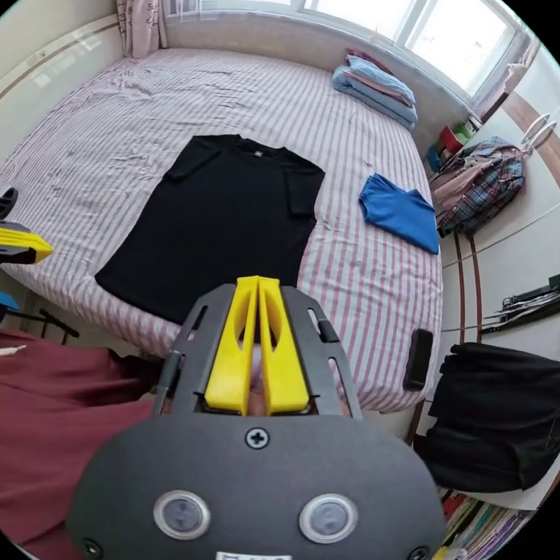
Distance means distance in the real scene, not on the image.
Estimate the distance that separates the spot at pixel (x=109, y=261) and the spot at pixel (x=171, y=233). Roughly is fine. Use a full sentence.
Between the spot at pixel (x=109, y=261) and the spot at pixel (x=171, y=233), the distance is 242 millimeters.
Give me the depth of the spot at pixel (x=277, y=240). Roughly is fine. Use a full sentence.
Seen from the camera, the spot at pixel (x=277, y=240) lies at a depth of 670 millimeters.
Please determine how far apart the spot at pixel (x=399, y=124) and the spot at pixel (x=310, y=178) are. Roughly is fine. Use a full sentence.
The straight-line distance between the spot at pixel (x=399, y=124) and the spot at pixel (x=310, y=178) is 1202 millimeters.
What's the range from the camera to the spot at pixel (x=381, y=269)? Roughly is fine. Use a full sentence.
The depth of the spot at pixel (x=381, y=269) is 709 millimeters.
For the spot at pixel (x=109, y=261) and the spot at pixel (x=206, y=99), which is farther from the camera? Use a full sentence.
Ranking the spot at pixel (x=109, y=261) and the spot at pixel (x=206, y=99) by depth, the farther comes out as the spot at pixel (x=206, y=99).
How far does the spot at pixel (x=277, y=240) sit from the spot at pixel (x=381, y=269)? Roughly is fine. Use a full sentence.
The distance separating the spot at pixel (x=381, y=269) and the spot at pixel (x=277, y=240) is roughly 394 millimeters.
